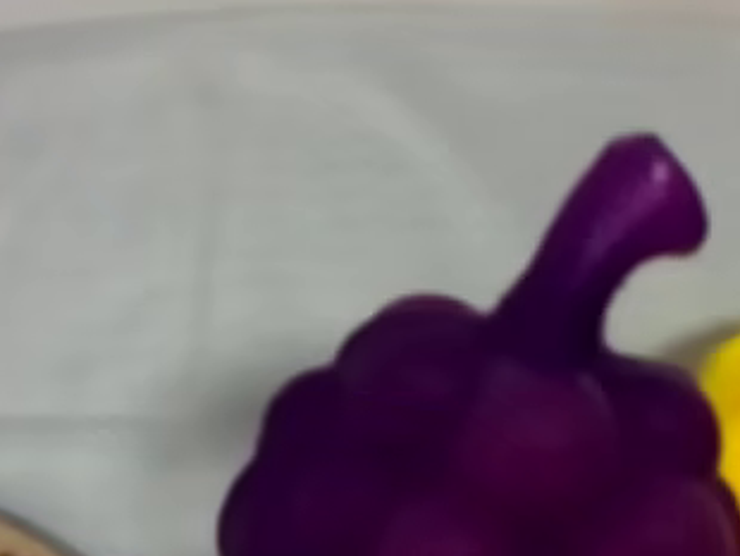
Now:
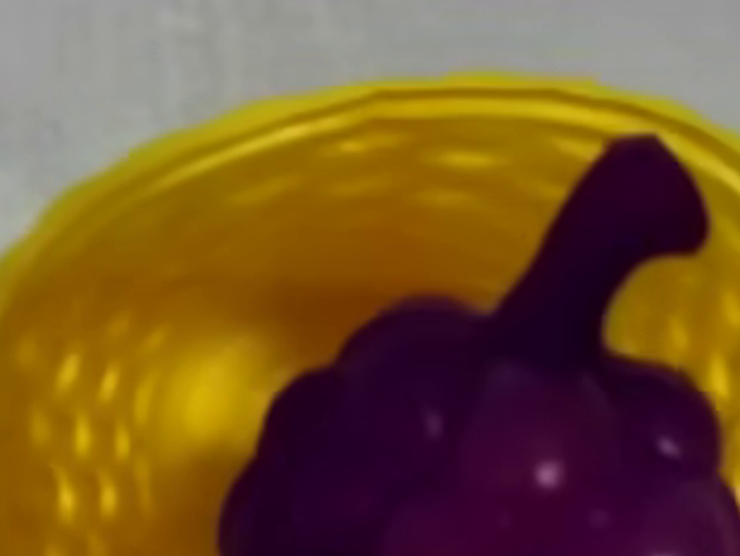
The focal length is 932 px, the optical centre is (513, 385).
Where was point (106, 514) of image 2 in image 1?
hidden
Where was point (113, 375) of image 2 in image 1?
hidden
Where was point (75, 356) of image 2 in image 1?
hidden
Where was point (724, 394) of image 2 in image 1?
out of view
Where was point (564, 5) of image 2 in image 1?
out of view
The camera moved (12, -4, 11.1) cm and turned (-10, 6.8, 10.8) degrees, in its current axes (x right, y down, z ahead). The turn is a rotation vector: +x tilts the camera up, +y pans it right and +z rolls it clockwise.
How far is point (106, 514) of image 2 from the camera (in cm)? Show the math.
In image 1: hidden, so can't triangulate
Estimated depth ≈ 21.1 cm
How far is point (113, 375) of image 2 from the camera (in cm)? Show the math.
In image 1: hidden, so can't triangulate
Estimated depth ≈ 21.3 cm
